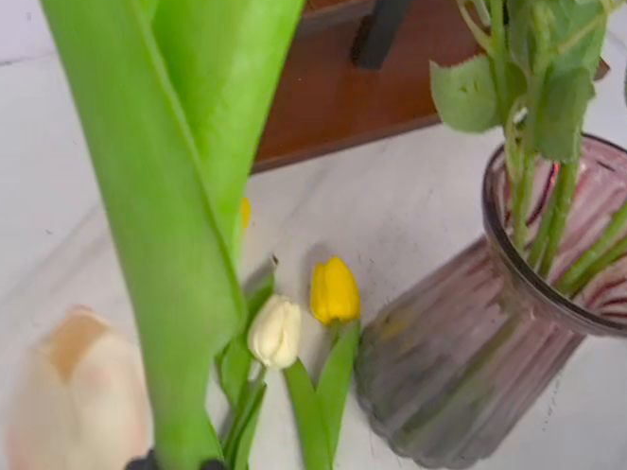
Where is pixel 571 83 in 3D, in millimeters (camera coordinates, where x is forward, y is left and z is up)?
(271, -98, 58)

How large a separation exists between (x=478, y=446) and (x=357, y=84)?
12.04 inches

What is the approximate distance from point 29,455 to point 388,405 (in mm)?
319

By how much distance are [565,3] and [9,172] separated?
1.366 feet

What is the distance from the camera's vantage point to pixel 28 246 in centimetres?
46.4

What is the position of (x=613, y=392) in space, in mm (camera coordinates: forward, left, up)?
(529, -205, -99)

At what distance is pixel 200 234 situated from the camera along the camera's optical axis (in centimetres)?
7.7

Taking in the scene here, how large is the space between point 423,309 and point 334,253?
0.14 metres

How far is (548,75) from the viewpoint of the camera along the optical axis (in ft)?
0.90

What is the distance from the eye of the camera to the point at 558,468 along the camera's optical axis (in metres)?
0.49

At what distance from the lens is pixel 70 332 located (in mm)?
134

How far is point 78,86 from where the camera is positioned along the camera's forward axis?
0.227ft

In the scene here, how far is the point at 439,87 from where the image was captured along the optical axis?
29.0 cm

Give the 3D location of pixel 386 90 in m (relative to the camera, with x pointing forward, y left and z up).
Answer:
(0.604, -0.063, 0.129)

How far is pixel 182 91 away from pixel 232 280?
0.02 metres

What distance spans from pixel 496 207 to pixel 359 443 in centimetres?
21.6

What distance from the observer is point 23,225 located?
0.47 m

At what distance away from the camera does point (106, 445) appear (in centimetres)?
13.6
